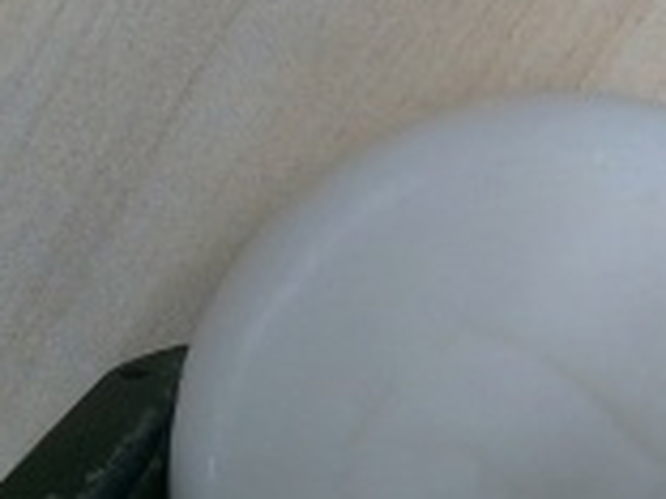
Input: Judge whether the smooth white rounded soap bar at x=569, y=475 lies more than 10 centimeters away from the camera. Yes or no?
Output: no
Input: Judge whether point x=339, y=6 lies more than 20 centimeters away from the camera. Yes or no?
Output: no
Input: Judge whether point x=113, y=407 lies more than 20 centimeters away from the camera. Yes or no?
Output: no
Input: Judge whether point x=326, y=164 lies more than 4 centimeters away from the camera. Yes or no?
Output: yes
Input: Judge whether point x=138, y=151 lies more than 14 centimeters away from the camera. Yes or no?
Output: no
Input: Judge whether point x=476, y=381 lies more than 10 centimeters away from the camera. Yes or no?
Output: no
